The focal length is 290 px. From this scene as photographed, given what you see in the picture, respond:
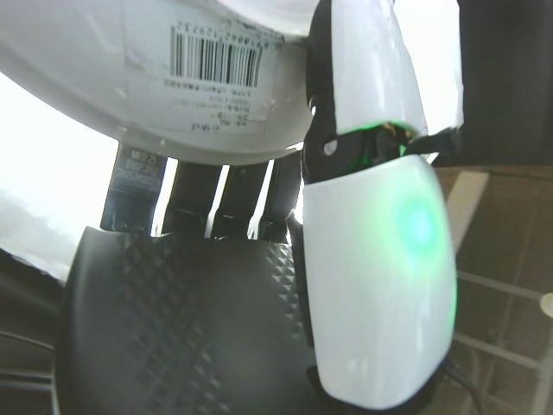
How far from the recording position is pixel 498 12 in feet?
2.014

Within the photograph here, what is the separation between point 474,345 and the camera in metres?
1.868

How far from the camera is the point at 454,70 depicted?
21.21 inches

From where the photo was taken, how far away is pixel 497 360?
1.735 meters

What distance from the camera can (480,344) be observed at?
1841mm

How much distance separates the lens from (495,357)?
1748 mm
